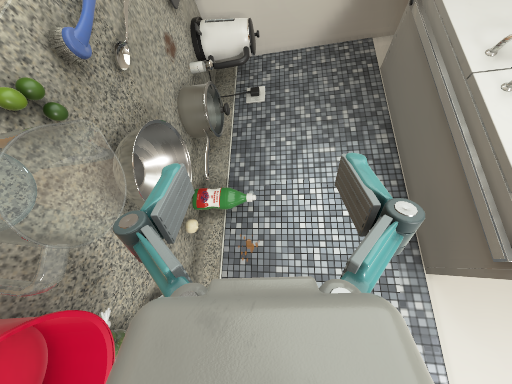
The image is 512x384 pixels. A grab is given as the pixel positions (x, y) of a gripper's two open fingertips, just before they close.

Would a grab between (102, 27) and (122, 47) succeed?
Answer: No

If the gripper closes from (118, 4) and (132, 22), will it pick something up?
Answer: No

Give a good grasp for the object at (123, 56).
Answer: [[112, 26], [130, 46]]

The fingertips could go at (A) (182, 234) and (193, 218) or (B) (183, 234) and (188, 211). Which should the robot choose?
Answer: A

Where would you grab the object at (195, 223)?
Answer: [[186, 237], [190, 215]]

